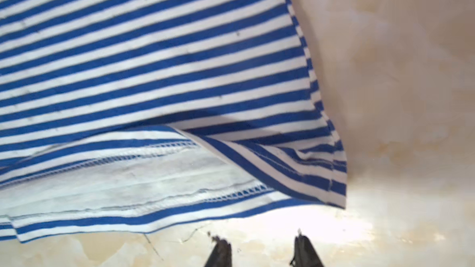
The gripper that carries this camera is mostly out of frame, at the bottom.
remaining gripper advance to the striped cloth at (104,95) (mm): 81
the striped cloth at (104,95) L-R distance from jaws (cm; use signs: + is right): -9.0
